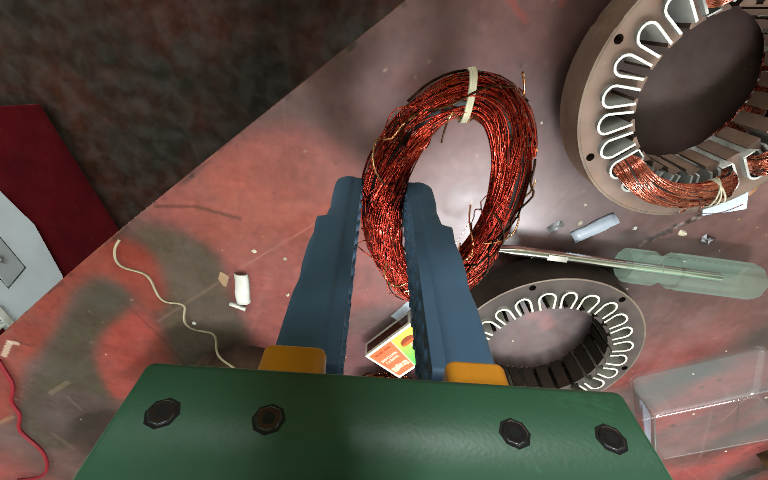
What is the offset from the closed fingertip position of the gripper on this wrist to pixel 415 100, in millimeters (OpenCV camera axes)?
(12, -34, -26)

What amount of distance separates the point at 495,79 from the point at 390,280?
0.10 metres

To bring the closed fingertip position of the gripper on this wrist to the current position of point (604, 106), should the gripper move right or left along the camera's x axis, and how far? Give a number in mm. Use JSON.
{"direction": "right", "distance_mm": 104}

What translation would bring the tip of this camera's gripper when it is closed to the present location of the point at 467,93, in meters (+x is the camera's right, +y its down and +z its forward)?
(0.030, -0.033, -0.033)

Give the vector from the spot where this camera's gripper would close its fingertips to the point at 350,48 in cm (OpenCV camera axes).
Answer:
(-1.7, -8.2, 3.0)

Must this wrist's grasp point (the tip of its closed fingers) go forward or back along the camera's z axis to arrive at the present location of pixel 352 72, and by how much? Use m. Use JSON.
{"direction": "forward", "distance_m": 0.036}

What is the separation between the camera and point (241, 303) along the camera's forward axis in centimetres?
28.6

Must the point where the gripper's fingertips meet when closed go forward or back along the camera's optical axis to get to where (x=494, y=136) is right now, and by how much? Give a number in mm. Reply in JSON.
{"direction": "back", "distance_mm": 23}

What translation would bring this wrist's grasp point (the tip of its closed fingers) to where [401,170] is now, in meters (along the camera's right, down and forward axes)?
(0.007, -0.009, -0.017)

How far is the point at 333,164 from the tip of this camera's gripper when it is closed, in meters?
0.08

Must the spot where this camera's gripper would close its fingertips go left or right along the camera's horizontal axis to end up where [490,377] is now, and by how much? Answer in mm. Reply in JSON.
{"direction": "right", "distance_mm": 22}

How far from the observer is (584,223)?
252 millimetres

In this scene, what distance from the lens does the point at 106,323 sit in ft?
0.99

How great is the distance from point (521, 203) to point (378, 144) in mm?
67

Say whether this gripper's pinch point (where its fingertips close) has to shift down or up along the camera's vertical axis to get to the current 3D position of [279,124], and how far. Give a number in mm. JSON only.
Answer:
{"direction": "up", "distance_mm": 48}

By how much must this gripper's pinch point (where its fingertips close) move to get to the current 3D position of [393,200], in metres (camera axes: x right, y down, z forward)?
(0.004, 0.003, -0.009)

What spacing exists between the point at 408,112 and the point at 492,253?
7.6 cm

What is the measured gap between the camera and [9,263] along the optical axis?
0.79 m

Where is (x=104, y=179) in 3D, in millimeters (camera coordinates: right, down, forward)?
(-781, -169, 1042)

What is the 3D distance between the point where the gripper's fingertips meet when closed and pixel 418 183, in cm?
1.7
